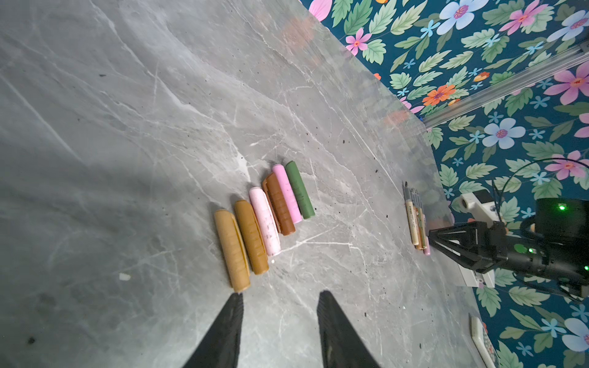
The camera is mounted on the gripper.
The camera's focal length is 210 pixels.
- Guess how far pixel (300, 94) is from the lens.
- 285 mm
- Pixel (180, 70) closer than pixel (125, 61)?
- no
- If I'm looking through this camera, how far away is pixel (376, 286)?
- 282 mm
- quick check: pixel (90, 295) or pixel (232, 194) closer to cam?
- pixel (90, 295)
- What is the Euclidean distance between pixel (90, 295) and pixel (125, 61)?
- 148 mm
